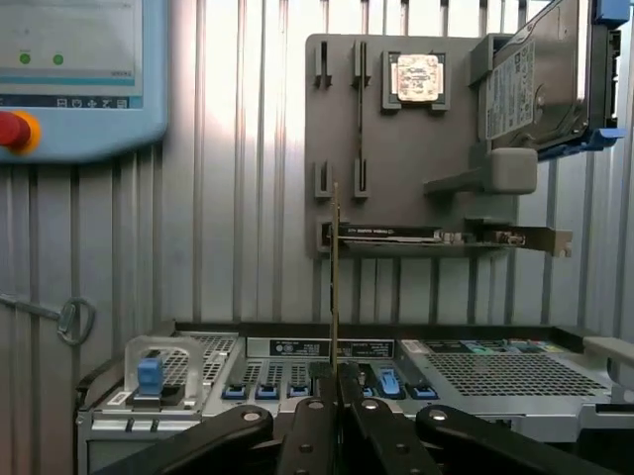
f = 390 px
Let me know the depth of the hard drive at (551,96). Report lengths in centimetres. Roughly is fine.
Around 27 cm.

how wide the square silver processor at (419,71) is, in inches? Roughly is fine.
Around 2 in.

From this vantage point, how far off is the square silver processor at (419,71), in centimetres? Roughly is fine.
Around 37 cm.

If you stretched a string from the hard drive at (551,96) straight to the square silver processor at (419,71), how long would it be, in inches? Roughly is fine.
Around 5 in.

